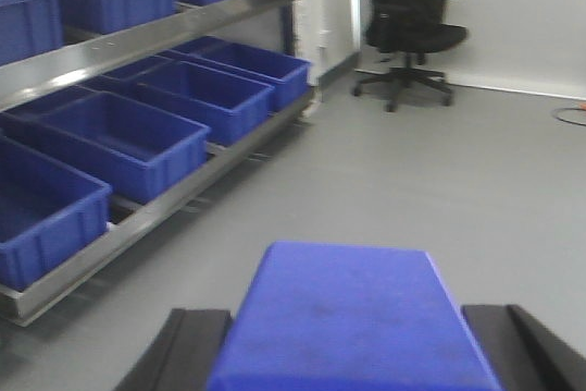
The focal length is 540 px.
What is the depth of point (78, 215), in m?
1.459
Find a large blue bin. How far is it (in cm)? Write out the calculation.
Pixel: (351, 369)
Edges: (217, 359), (484, 359)
Apparent size = 484 - 217 = 267 px
Physical size ≈ 4.1 cm
Distance = focal length * physical size / apparent size = 540 * 4.1 / 267 = 8.3 cm
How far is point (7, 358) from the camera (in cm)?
146.0
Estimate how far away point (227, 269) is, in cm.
180.9
